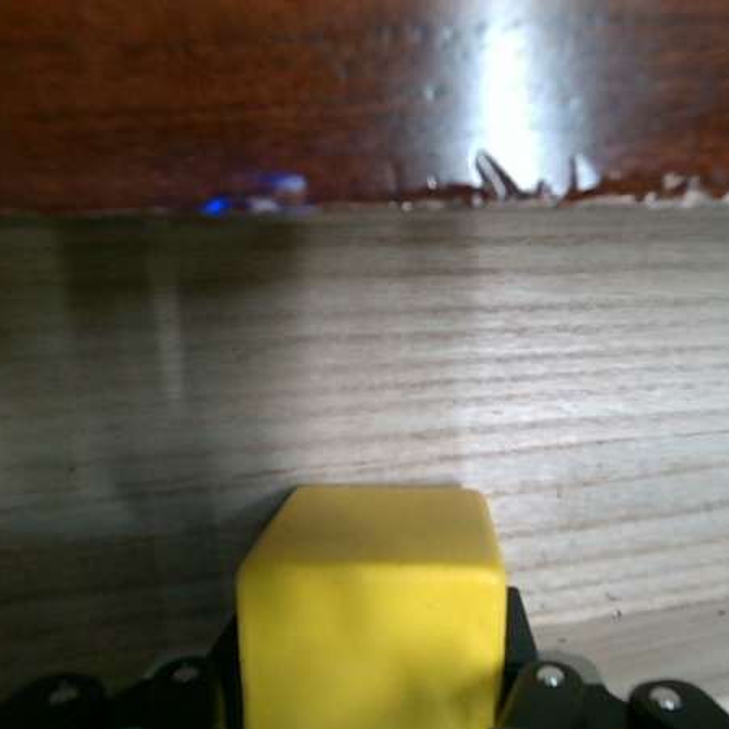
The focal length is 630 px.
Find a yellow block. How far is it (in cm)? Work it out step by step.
Location: (370, 608)
Edges: (239, 633), (504, 633)
Size in the image = 504 - 239 = 265 px
Real size ~ 4.9 cm
Depth = focal length * real size / size in the image = 630 * 4.9 / 265 = 11.6 cm
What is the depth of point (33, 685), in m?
0.109
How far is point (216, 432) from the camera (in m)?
0.154
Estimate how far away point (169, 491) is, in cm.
15.5
